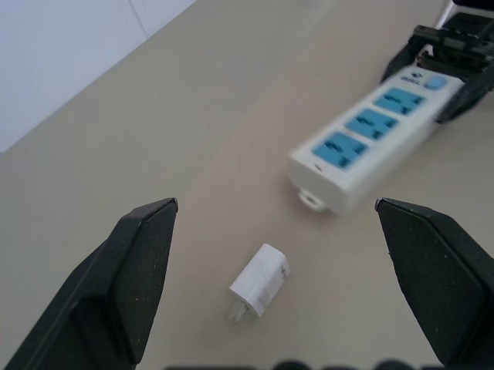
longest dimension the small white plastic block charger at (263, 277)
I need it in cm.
I make the small white plastic block charger at (263, 277) about 6.6 cm.
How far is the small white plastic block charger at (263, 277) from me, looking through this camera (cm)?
It's about 24.1 cm away.
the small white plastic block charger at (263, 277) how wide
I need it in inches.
1.3 in, roughly.
